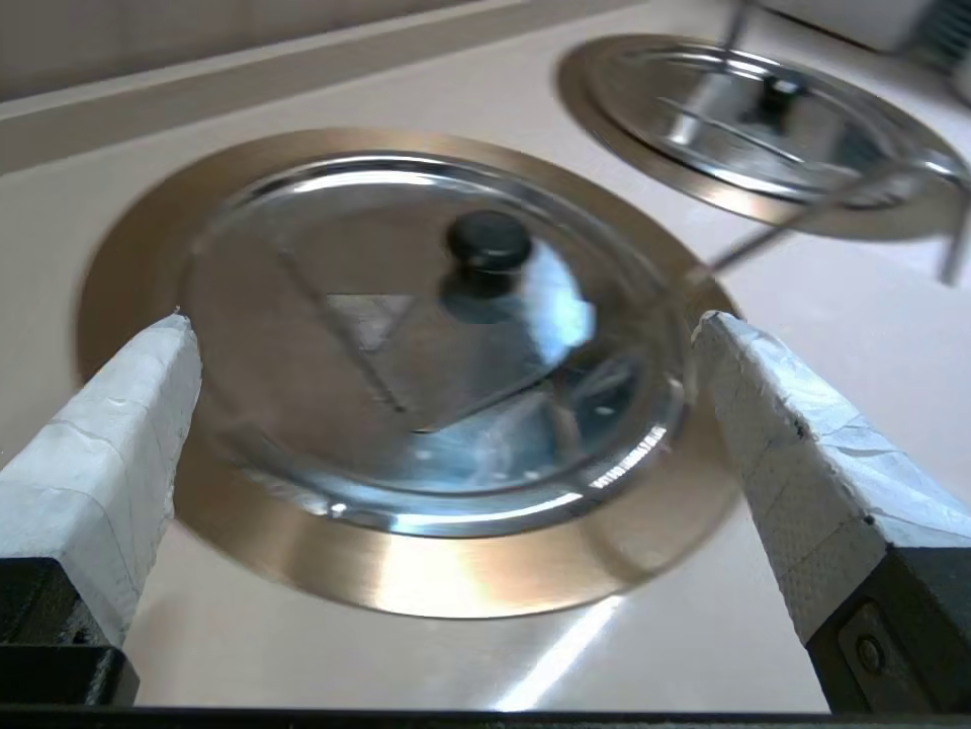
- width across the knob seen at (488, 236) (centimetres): 3.7
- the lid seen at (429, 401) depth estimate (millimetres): 264
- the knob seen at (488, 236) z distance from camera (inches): 11.8
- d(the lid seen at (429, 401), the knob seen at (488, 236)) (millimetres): 87
